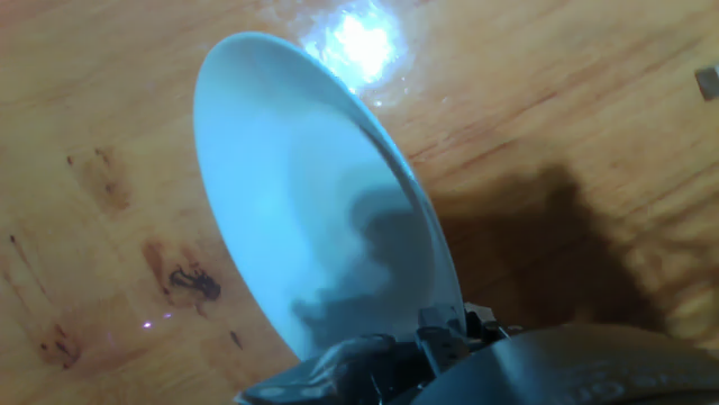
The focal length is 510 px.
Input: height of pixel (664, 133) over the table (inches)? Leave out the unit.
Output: 0
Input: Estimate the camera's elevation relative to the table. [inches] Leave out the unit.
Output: 13
